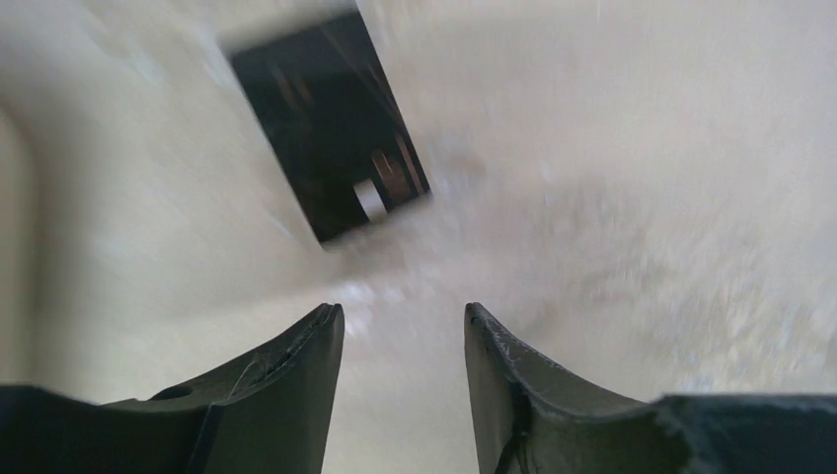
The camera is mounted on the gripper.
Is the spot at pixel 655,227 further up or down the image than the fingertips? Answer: up
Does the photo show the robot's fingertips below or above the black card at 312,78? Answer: below
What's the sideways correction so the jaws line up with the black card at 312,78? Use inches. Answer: 1.4 in to the left
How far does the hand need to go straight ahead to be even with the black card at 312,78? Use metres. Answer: 0.075 m
